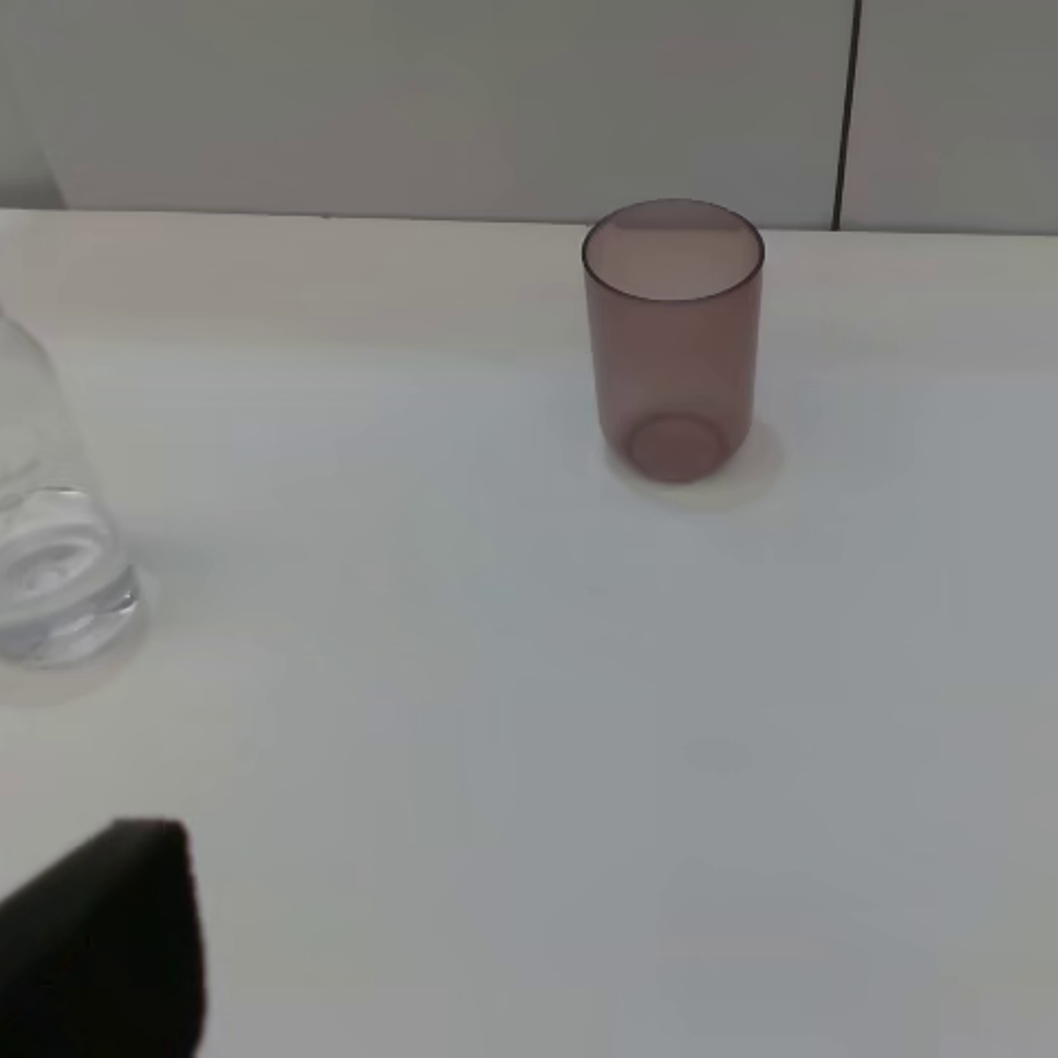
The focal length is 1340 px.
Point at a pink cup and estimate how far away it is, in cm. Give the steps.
Pixel: (673, 336)
Opposite edges: (672, 199), (672, 483)
Apparent size = 483 - 199 = 284 px
True size ~ 11.5 cm
Depth = focal length * true size / apparent size = 1340 * 11.5 / 284 = 54.3 cm
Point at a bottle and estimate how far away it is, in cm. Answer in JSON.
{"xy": [18, 508], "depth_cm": 45.1}
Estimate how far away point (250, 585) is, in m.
0.515
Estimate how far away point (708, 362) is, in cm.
51.4
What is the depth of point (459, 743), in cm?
46.4
